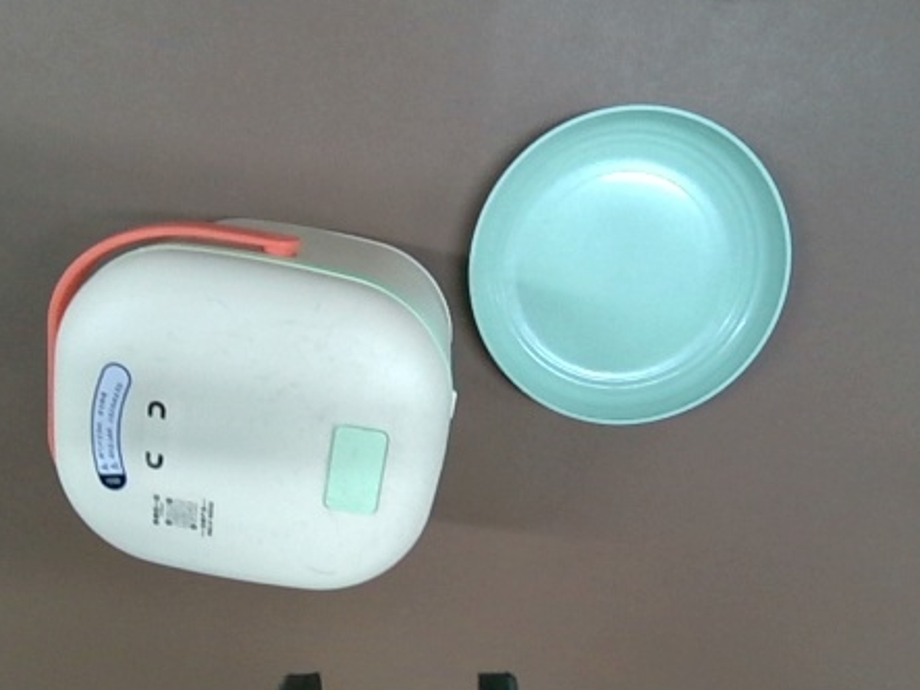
Confirm or deny: the little green button is wider than 11 mm. (Y/N)
Y
Depth reading at the little green button? Answer in a sentence.
The range from the camera to the little green button is 372 mm.
